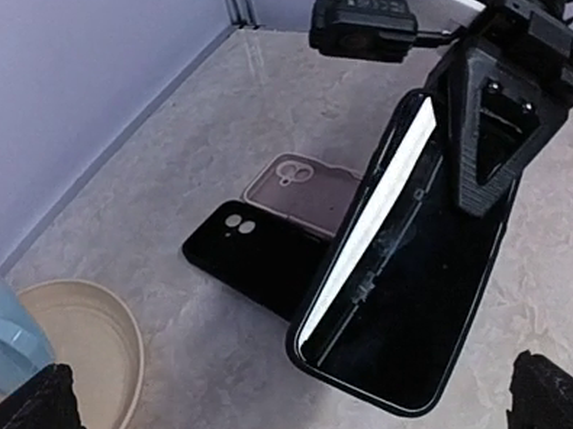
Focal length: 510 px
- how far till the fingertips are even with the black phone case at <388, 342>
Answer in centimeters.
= 8.5
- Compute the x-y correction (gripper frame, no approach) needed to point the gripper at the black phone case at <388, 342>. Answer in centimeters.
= 4.2 to the right and 8.1 down
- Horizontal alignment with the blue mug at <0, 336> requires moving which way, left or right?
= left
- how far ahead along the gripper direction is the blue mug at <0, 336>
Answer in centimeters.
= 14.2
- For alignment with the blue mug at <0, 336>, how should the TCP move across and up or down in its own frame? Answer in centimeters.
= 19.3 to the left and 15.9 down
